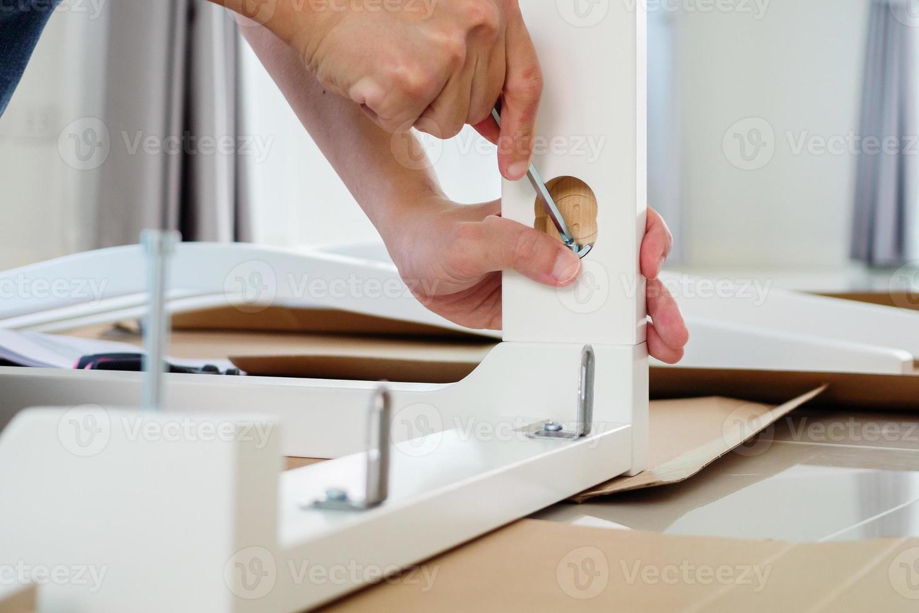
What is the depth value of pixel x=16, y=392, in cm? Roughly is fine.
72 centimetres
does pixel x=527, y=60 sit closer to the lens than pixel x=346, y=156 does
yes
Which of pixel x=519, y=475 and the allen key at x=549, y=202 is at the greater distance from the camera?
the allen key at x=549, y=202
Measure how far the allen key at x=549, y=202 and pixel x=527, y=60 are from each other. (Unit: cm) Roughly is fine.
7 centimetres
